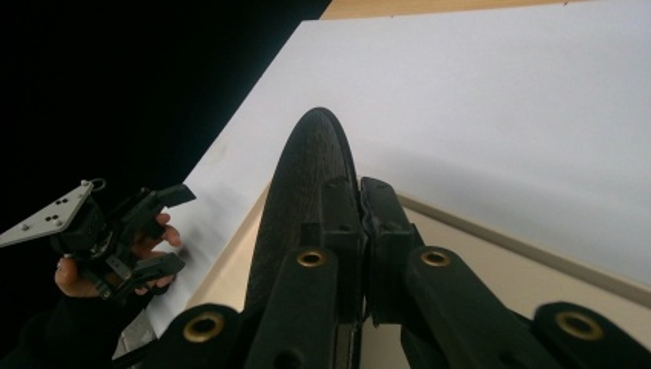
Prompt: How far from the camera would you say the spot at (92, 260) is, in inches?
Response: 13.1 inches

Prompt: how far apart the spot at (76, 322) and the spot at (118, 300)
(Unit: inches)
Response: 4.2 inches

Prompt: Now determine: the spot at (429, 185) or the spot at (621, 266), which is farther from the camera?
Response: The spot at (429, 185)

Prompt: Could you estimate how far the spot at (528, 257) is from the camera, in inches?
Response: 8.6 inches

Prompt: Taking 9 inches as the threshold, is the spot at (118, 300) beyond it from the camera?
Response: Yes

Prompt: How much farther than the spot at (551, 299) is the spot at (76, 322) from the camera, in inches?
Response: 6.4 inches

